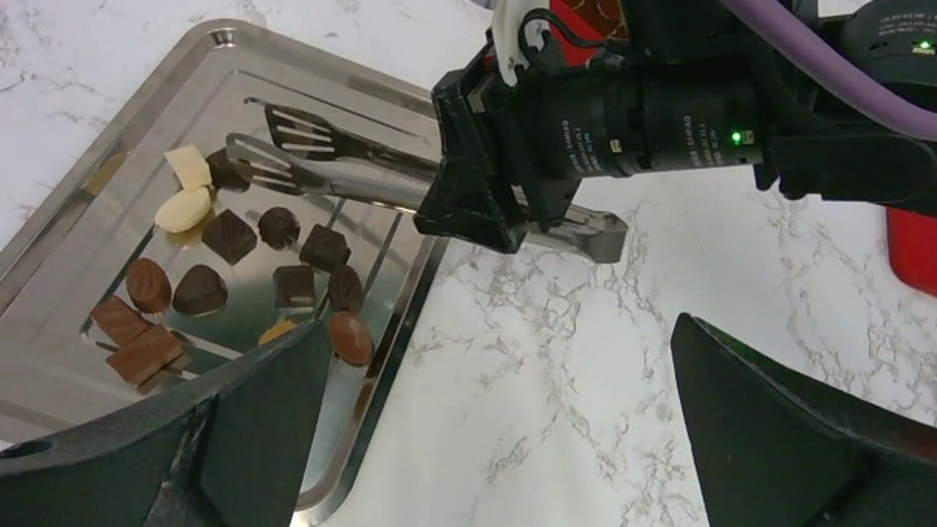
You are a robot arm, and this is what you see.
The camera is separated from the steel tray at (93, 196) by 41.7 centimetres.
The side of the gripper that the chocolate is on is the left.
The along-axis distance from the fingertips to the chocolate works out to 19.1 centimetres.
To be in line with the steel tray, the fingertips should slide 28.3 centimetres left.
